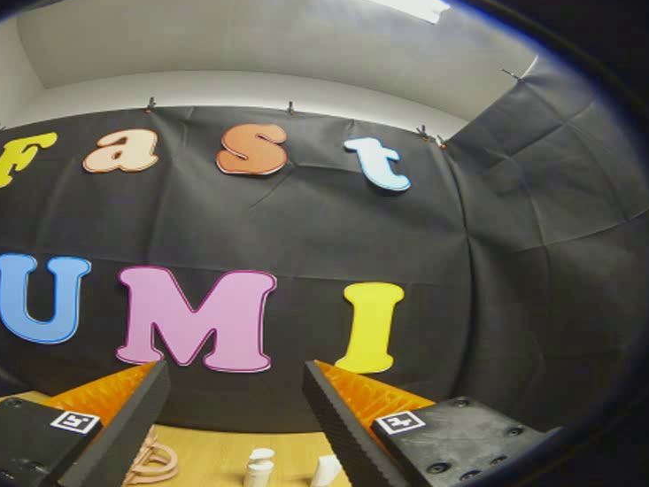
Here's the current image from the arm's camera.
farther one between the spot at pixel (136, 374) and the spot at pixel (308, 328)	spot at pixel (308, 328)
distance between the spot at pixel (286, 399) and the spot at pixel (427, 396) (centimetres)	48.7
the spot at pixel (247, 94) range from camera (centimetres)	99.8
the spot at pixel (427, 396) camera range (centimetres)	67.5
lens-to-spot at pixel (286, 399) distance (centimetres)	54.0
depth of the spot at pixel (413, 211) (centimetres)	78.4
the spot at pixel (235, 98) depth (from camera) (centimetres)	97.2
